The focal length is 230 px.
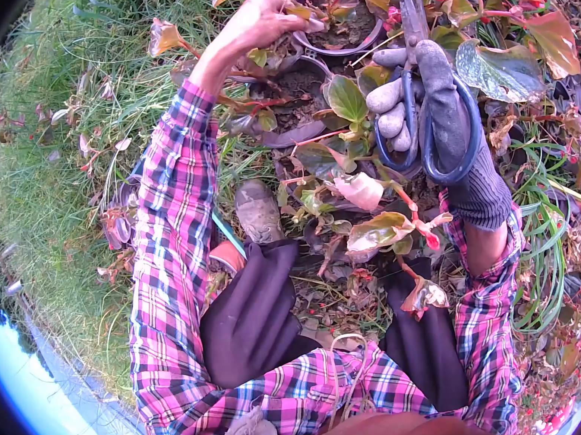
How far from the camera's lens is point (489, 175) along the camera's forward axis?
0.411ft

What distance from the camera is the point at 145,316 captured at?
0.516 ft

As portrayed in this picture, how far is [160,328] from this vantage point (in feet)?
0.505

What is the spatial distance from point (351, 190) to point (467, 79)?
0.430ft

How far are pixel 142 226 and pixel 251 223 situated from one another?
10.82 inches

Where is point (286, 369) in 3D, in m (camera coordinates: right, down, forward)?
(-0.006, 0.139, 0.175)

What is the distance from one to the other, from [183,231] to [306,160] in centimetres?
17.8

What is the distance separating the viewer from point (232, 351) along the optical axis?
0.184m

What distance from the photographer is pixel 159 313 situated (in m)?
0.163

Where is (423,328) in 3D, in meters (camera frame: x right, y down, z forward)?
(0.157, 0.137, 0.220)

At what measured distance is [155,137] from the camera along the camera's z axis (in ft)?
0.638

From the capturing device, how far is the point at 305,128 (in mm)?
323

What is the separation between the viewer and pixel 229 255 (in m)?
0.509

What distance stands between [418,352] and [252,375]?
175 millimetres

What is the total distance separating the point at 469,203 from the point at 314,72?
294mm

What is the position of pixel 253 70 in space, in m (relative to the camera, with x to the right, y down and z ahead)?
(-0.046, -0.169, 0.225)

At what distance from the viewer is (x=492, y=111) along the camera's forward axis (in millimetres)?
211

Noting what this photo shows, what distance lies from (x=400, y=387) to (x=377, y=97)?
25.2 centimetres
